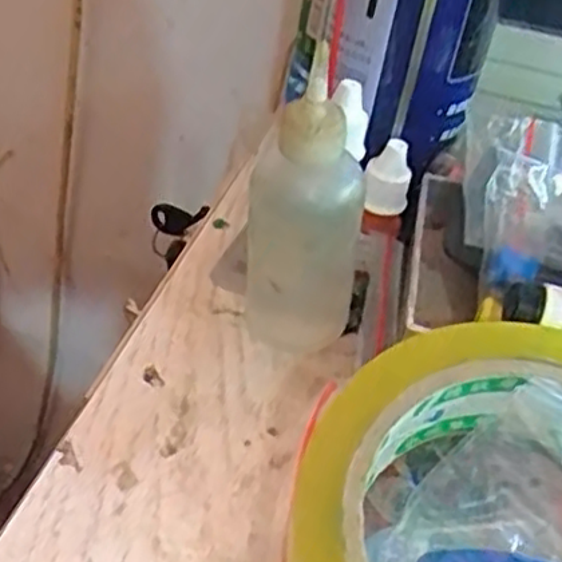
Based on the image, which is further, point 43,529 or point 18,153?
point 18,153

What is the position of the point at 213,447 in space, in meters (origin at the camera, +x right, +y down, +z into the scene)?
(-0.020, 0.050, 0.252)

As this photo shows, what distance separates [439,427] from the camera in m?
0.214

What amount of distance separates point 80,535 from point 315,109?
0.134m

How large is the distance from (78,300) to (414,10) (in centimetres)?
51.1

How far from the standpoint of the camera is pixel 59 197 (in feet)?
2.274

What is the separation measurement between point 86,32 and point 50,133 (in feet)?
0.287

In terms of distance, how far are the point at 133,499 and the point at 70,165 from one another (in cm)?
48.1

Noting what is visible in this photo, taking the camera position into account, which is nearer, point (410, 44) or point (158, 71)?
point (410, 44)

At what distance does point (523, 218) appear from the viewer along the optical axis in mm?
263

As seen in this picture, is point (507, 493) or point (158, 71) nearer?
point (507, 493)

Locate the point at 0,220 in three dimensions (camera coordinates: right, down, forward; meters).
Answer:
(-0.239, -0.052, 0.717)

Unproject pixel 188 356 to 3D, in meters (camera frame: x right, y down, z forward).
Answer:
(-0.031, 0.025, 0.282)

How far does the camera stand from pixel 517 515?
0.582 ft

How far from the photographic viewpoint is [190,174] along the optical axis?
2.110 ft

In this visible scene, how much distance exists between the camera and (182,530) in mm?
227

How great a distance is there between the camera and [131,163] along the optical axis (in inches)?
25.75

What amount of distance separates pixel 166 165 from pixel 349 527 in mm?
503

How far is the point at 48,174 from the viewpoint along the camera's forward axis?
68.2 cm

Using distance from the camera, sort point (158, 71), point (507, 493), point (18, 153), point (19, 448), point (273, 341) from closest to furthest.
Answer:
1. point (507, 493)
2. point (273, 341)
3. point (158, 71)
4. point (18, 153)
5. point (19, 448)

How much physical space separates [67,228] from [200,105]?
0.582 feet

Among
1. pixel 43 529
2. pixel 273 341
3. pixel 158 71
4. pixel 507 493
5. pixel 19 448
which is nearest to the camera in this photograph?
pixel 507 493

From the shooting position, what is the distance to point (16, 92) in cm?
63.8
